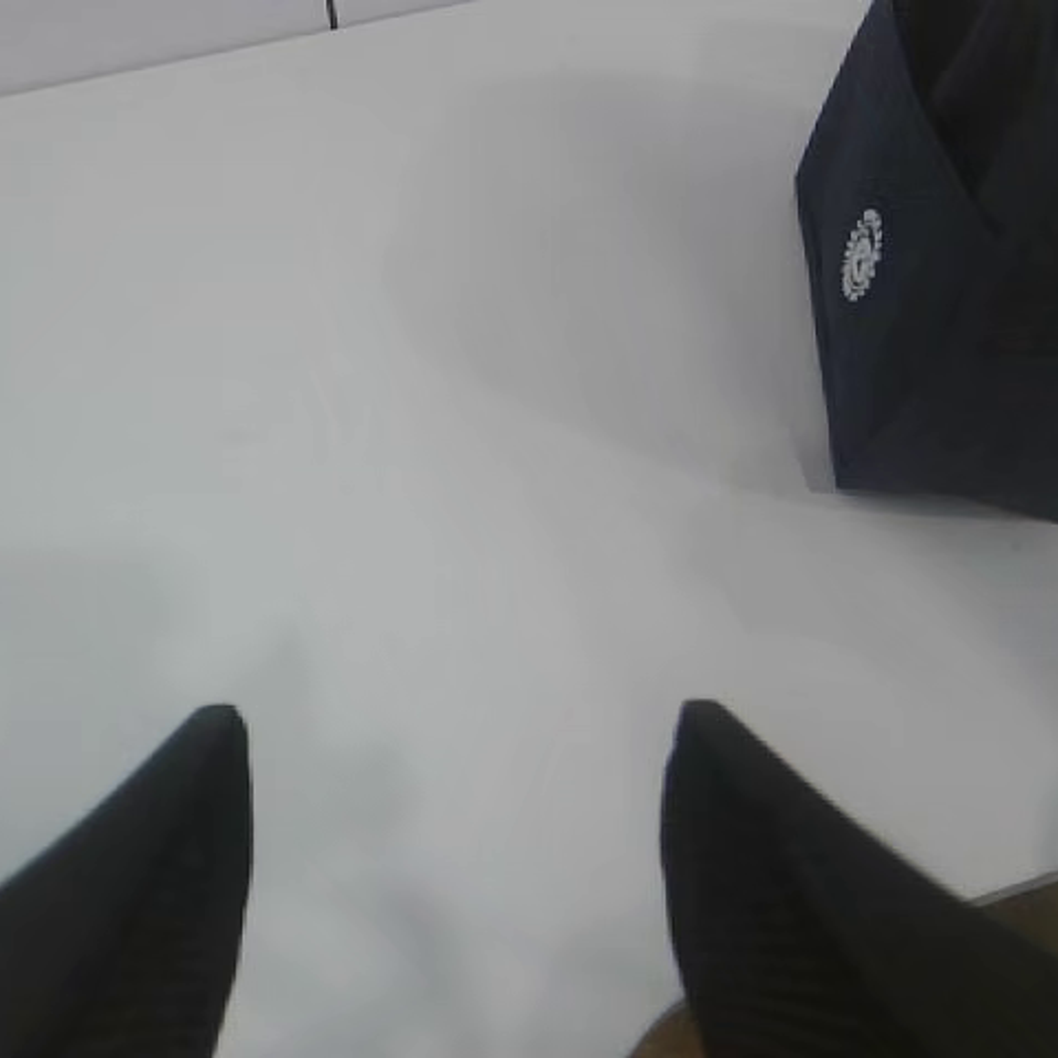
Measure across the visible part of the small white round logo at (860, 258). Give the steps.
Real size ≈ 3.7 cm
Edges: (848, 298), (875, 209)
Size in the image = √((875 − 848)² + (298 − 209)²) = 93 px
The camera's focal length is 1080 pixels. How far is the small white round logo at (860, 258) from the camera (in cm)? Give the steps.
Distance = focal length × real size ÷ size in the image = 1080 × 3.7 ÷ 93 = 43.0 cm
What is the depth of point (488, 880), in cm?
37.0
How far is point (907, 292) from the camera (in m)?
0.386
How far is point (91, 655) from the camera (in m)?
0.434
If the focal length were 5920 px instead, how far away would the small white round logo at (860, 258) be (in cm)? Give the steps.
Distance = focal length × real size ÷ size in the image = 5920 × 3.7 ÷ 93 = 235.5 cm
